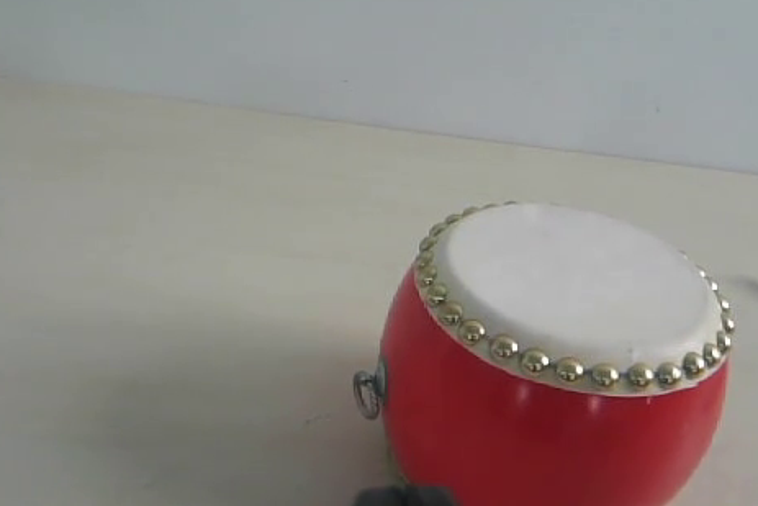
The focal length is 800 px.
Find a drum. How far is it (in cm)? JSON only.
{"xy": [549, 380], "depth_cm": 26.8}
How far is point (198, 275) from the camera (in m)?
0.459
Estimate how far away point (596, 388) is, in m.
0.268
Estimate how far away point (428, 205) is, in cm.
56.5
